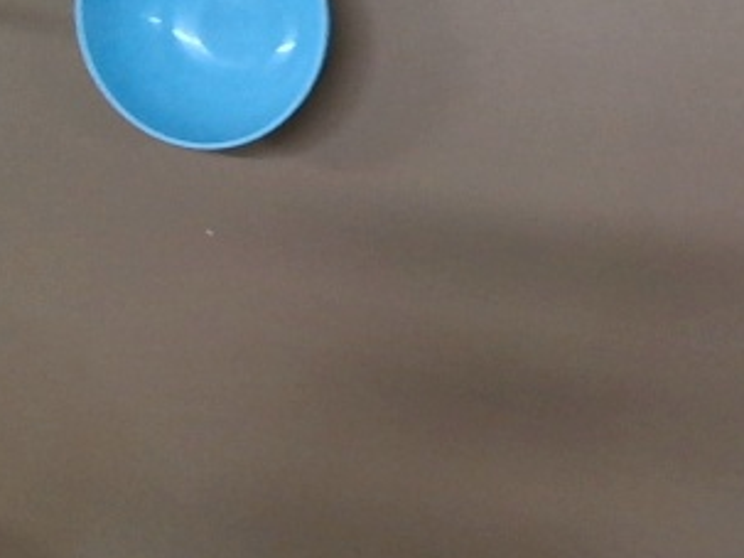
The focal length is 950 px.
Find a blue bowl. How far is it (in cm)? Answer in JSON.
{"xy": [200, 6], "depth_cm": 52.3}
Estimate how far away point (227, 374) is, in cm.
58.0
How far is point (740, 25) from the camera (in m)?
0.509
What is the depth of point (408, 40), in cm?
53.0
